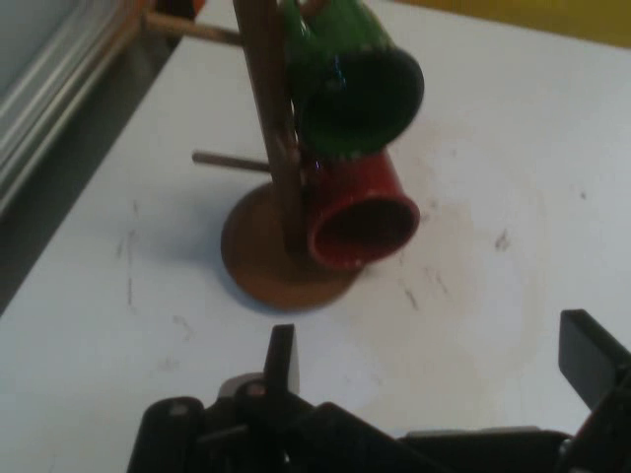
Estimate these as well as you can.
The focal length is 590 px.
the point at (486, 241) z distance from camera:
59.9 centimeters
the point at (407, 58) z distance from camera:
37.5 centimeters
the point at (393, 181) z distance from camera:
49.2 centimeters
